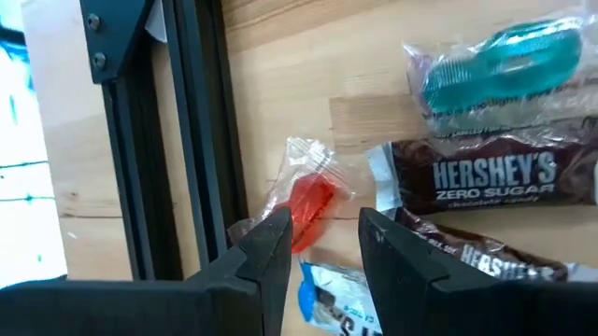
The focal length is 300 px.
Which way to the teal candy from the tool tip, left or right? right
